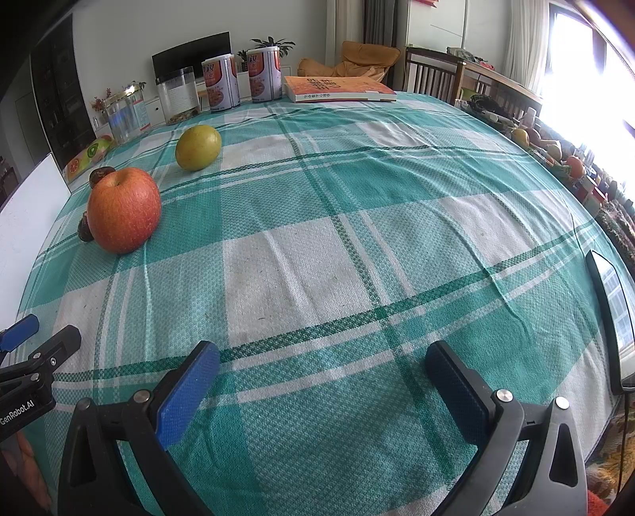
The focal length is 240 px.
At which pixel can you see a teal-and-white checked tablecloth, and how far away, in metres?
[357, 246], 0.150 metres

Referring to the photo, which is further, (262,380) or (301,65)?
(301,65)

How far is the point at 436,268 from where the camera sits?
140 mm

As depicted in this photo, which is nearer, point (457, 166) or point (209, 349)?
point (209, 349)

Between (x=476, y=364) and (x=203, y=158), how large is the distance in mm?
275

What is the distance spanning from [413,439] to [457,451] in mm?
24

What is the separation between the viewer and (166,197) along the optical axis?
19.1 centimetres

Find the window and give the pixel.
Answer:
(584, 59)

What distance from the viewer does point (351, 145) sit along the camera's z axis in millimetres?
239

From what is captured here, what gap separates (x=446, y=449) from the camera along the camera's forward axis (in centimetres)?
7.8

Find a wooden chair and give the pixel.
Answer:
(430, 75)

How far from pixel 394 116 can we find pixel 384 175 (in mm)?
198

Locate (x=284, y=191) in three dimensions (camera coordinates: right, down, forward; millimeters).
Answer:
(-29, -65, 187)

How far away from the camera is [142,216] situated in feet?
0.458

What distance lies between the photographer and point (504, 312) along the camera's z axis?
119mm

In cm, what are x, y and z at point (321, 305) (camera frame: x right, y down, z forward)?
(0.0, 1.6, 12.6)

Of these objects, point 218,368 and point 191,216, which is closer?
point 218,368

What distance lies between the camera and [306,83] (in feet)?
1.260

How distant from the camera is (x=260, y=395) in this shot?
9.7 centimetres

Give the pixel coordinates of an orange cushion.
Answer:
[357, 57]

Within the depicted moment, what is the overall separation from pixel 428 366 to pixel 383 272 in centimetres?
5.9
